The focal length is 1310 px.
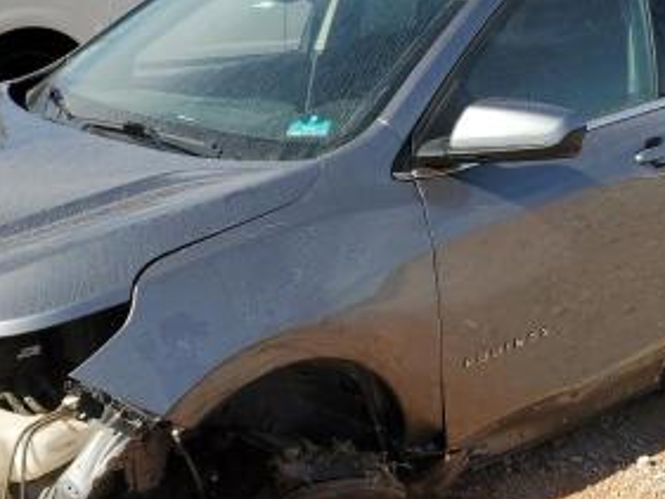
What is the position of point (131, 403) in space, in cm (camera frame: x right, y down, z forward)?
(-44, 34, 288)

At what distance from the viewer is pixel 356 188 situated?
3323mm

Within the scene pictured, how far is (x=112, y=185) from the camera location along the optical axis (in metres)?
3.30

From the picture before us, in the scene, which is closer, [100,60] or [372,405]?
[372,405]

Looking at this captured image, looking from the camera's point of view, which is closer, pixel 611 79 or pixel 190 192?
pixel 190 192

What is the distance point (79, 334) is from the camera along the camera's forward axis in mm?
3062

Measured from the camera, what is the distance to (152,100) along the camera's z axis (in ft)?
13.0

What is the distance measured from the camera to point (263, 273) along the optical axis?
123 inches

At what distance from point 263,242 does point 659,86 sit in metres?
1.60

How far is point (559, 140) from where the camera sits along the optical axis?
3.30m

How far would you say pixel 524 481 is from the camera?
13.4 ft

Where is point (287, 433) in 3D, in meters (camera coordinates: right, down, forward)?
(-0.12, 0.50, 3.53)

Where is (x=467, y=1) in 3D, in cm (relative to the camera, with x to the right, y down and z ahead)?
(38, -70, 370)

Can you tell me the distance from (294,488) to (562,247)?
102cm

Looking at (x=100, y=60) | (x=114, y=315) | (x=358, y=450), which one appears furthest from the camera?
(x=100, y=60)

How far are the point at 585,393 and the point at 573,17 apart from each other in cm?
114

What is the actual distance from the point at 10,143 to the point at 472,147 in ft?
4.45

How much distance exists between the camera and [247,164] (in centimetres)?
338

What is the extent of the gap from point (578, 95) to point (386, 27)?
2.02 ft

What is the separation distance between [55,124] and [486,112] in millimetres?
1369

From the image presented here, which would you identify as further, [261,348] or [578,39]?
[578,39]

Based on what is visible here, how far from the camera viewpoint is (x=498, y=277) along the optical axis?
11.7 ft

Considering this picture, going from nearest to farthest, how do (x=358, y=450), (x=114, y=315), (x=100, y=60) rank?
(x=114, y=315) → (x=358, y=450) → (x=100, y=60)
